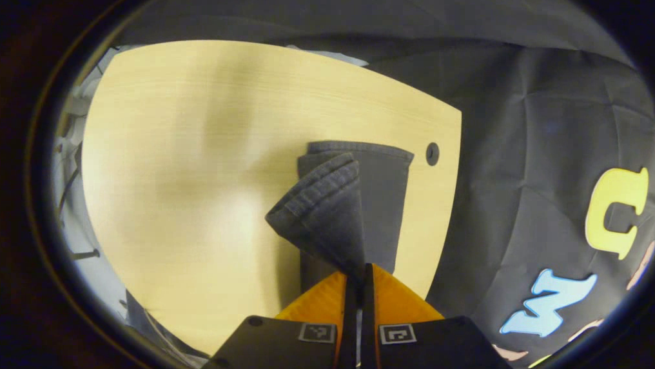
[request] Is pixel x=326, y=291 nearer than 0.076 metres to the camera or not? Yes or no?
[reply] no
[request] Estimate the distance from the camera to pixel x=533, y=127. No need to be exact.
[reply] 0.44 metres
[request] Pick the farther one: the table at x=207, y=136 or pixel x=378, y=171.
[reply] pixel x=378, y=171
[request] Is the gap between the camera and pixel x=302, y=113 smaller than 0.5 metres? Yes or no?
[reply] yes
[request] Distance, the table at x=207, y=136 to pixel x=446, y=184? No need to be exact.
[reply] 0.61 metres
[request] What distance separates pixel x=242, y=271 from the camera? No need to be exact.
[reply] 0.29 metres
[request] How far into the scene is pixel x=446, y=184, counting from the camera? No need to be exact.
[reply] 0.55 metres
